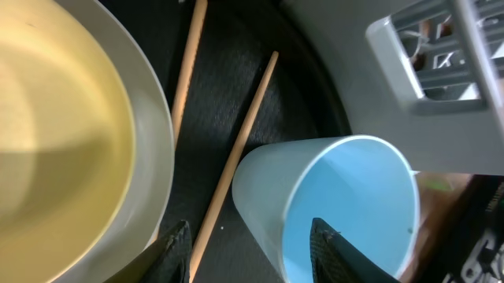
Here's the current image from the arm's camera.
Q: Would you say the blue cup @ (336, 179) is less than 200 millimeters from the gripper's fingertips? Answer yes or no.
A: yes
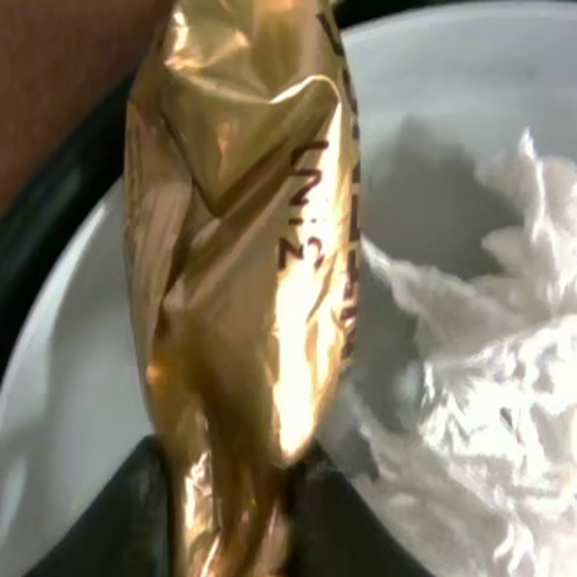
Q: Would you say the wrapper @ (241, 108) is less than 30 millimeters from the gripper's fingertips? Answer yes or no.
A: no
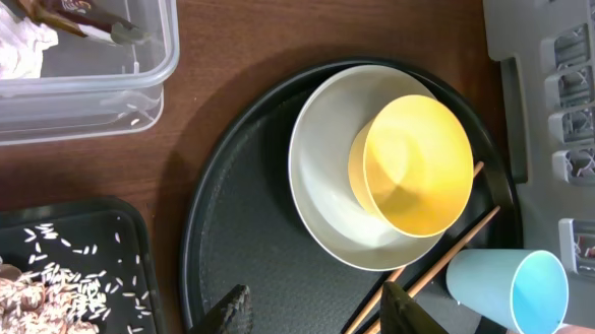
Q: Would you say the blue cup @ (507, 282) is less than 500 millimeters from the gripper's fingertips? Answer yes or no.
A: yes
